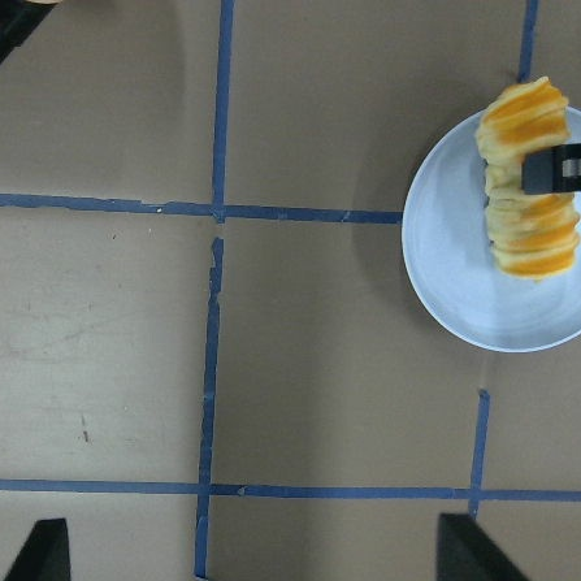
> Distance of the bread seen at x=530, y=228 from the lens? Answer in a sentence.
Its depth is about 453 mm.
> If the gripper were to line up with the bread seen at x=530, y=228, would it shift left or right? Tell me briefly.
Right, judging by the image.
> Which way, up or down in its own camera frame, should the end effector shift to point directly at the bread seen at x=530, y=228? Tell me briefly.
Up, in the image.
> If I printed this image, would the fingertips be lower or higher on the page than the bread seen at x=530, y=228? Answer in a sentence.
The fingertips are lower in the image.
